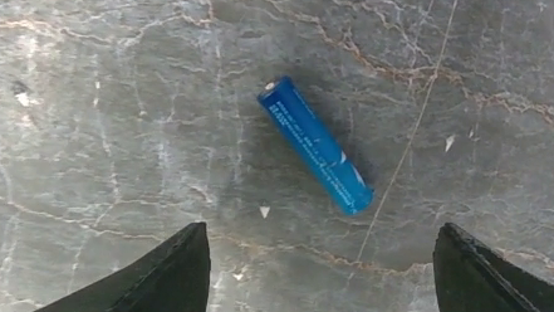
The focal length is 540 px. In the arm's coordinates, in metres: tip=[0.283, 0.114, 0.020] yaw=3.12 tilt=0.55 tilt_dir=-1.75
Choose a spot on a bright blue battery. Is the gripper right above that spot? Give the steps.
Bright blue battery: at (302, 128)
Where the gripper would land: (317, 211)
Gap right in the image ≈ -0.005 m
Gap up in the image ≈ 0.028 m
Image right, in the arm's axes = (cos(yaw), sin(yaw)) = (cos(3.12), sin(3.12)) = (-1.000, 0.022)
Image up, in the arm's axes = (-sin(yaw), cos(yaw)) = (-0.022, -1.000)
Move = gap right × image right + gap up × image up = -0.005 × (-1.000, 0.022) + 0.028 × (-0.022, -1.000) = (0.004, -0.028) m
Goal = tip + move = (0.283, 0.114) + (0.004, -0.028) = (0.287, 0.086) m
Length of the move = √(0.004² + (-0.028)²) = 0.028 m
Lined up (within 0.02 m)? 0.028 ≥ 0.02, so no
